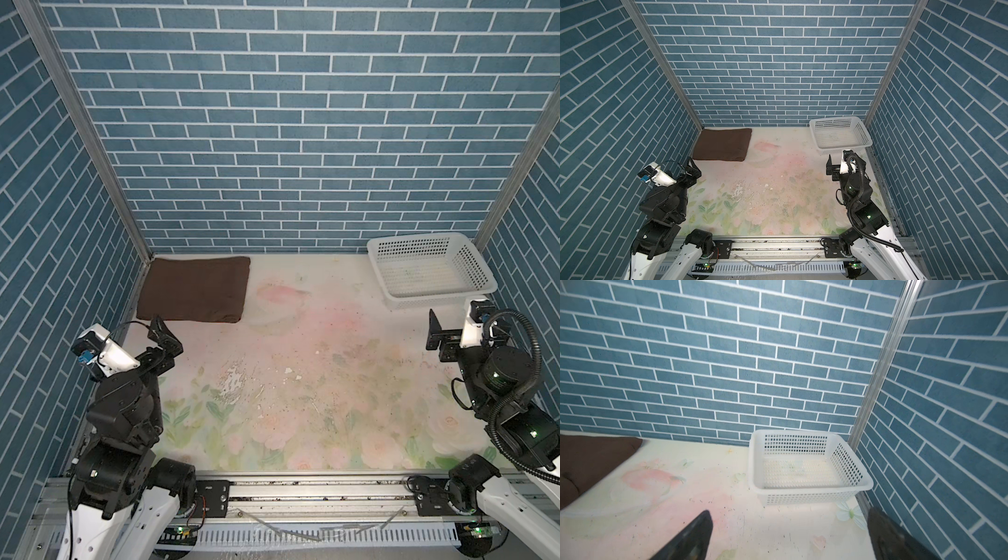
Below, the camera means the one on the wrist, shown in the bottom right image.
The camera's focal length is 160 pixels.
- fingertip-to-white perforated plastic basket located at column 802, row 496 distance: 35 cm
